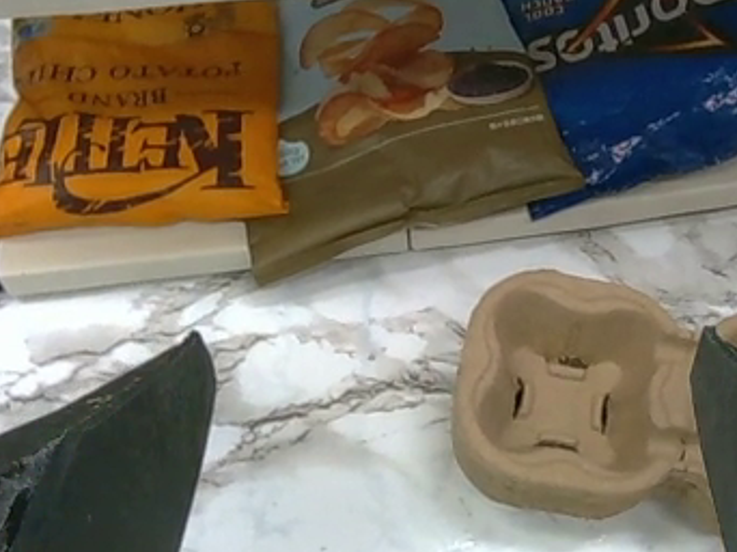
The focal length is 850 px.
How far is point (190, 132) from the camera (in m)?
0.47
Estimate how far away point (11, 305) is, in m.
0.48
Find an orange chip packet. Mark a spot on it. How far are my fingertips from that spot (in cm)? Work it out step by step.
Where the fingertips would meet: pixel (449, 364), depth ≈ 14.9 cm
Orange chip packet: pixel (141, 123), depth ≈ 47.2 cm
Forward = object depth - fingertip depth = 47.2 - 14.9 = 32.3 cm
Right of the fingertips ≈ -18.6 cm
Down from the fingertips ≈ -9.2 cm
Total distance = √(forward² + right² + down²) = √(32.3² + (-18.6)² + (-9.2)²) = 38.4 cm
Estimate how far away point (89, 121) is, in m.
0.47
